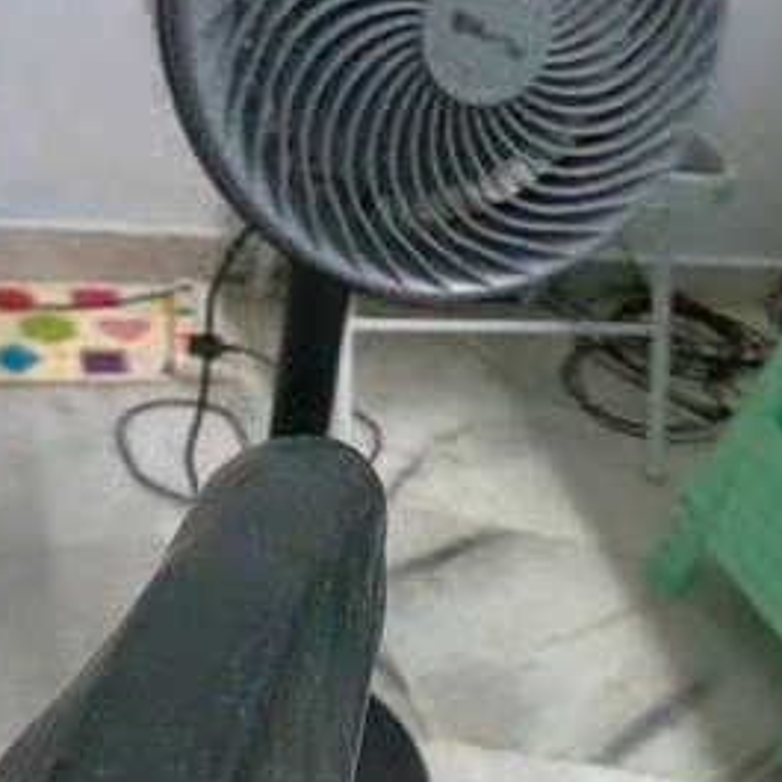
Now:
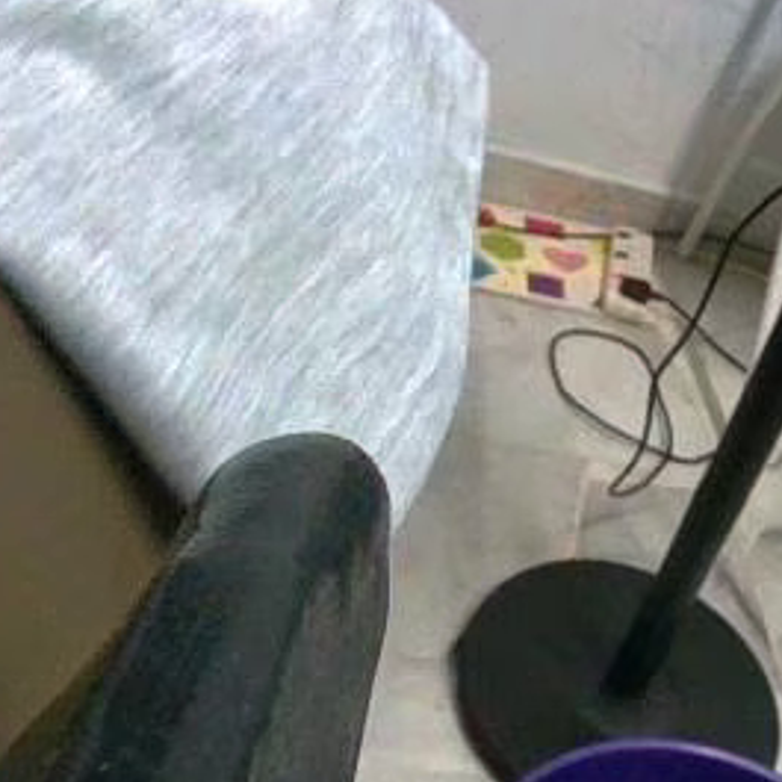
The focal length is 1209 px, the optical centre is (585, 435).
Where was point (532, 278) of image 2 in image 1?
[88, 357]
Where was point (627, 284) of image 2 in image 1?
[192, 342]
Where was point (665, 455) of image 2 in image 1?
hidden
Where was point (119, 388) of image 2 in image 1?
out of view
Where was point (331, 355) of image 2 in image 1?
out of view
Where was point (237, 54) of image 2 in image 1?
out of view
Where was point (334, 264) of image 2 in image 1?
out of view
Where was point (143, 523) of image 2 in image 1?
out of view
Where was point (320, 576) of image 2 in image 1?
on the gripper
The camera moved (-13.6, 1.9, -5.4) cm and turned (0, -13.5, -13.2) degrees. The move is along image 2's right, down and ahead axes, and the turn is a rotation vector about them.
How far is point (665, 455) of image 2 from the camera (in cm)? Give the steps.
Same point in image 1: hidden, so can't triangulate
Estimated depth ≈ 135.1 cm
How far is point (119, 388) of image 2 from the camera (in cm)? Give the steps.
Same point in image 1: out of view, so can't triangulate
Estimated depth ≈ 19.0 cm
